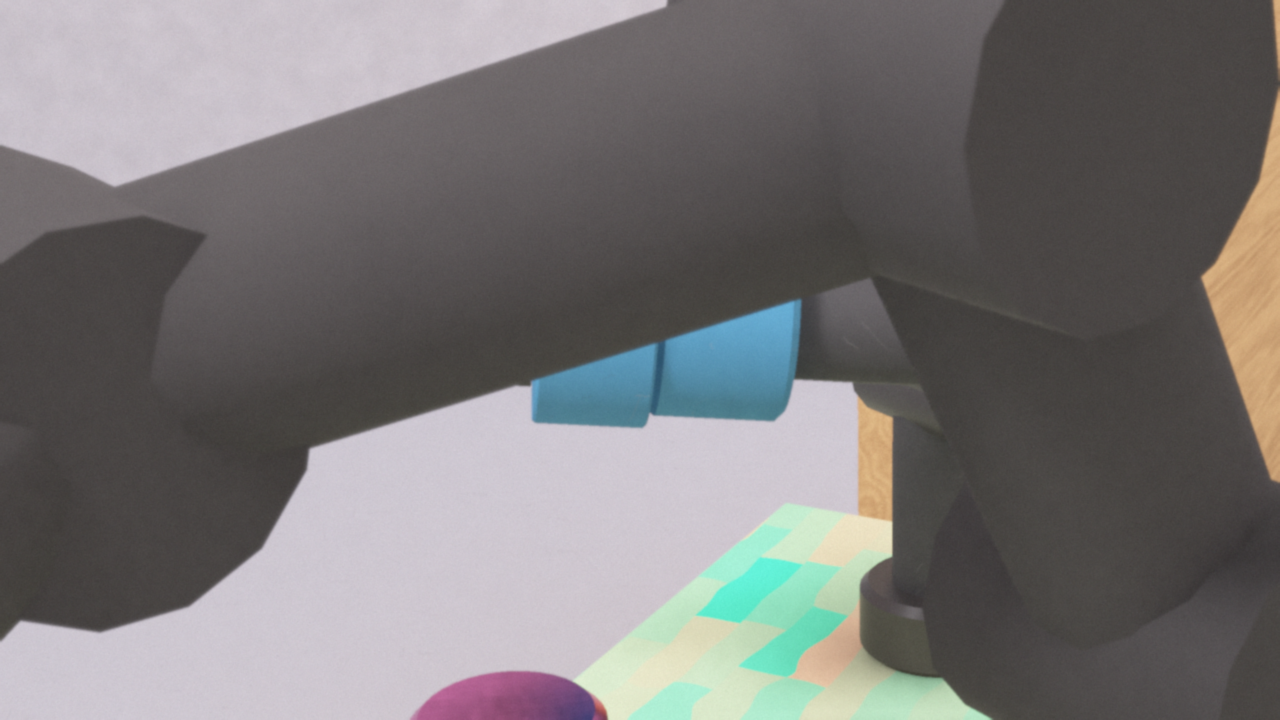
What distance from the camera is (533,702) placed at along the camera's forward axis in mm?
629

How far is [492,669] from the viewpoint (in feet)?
7.824

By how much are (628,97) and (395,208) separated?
5.3cm

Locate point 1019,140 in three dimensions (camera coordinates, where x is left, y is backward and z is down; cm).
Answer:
(-7.1, -35.7, -4.1)

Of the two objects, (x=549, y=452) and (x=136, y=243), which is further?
(x=549, y=452)

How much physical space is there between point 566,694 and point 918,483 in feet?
0.939

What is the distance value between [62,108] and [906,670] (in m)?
2.892

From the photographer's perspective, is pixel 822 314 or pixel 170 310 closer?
pixel 170 310

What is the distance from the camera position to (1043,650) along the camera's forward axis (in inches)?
19.03

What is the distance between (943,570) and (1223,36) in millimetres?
180

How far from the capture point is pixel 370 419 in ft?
1.366

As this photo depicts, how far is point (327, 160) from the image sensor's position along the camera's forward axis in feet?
1.317

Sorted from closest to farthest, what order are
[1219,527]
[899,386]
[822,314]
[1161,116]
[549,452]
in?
1. [1161,116]
2. [1219,527]
3. [822,314]
4. [899,386]
5. [549,452]

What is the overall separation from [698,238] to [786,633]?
570mm

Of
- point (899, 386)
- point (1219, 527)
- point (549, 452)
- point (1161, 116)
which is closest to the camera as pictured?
point (1161, 116)

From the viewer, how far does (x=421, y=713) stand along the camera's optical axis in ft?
2.050

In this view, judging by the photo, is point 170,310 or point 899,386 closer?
point 170,310

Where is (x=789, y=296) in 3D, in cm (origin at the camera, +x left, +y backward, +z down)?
(-3.2, -41.1, -1.4)

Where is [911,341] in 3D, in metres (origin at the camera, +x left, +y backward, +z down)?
(-0.061, -0.431, -0.004)

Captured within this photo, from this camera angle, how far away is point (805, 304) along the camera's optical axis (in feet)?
2.273

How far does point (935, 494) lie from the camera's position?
869mm

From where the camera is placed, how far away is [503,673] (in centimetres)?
64.9

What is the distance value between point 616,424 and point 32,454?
0.331 m
